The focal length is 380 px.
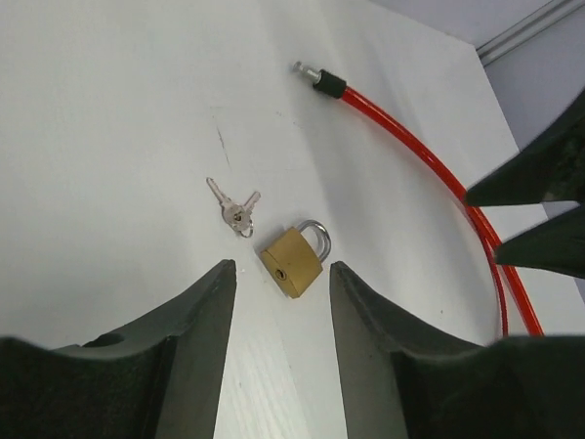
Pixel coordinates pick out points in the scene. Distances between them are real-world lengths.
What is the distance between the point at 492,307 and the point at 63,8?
17.71 inches

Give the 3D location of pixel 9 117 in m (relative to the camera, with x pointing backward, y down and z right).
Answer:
(-0.177, -0.048, -0.134)

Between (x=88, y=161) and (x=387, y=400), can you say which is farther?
(x=88, y=161)

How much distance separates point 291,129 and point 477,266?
26.4 cm

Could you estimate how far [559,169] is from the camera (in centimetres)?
24.5

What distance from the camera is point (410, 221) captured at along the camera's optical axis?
1.180 ft

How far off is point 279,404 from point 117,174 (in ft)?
0.512

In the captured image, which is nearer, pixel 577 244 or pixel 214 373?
pixel 214 373

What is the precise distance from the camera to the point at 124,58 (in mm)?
226

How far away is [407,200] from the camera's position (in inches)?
14.47

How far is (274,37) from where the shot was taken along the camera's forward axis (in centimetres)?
32.2

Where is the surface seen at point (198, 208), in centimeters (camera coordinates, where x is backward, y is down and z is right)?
(-22.4, -0.6, -5.5)

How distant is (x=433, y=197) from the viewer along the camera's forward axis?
0.400m

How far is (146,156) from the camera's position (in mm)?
213

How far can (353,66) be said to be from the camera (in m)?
0.385

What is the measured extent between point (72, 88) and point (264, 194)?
0.412 ft

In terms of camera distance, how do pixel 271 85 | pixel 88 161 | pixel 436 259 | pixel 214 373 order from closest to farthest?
pixel 214 373, pixel 88 161, pixel 271 85, pixel 436 259

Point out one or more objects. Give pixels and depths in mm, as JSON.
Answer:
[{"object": "padlock", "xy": [293, 260], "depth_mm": 241}, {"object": "keys", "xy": [233, 212], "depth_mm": 236}]
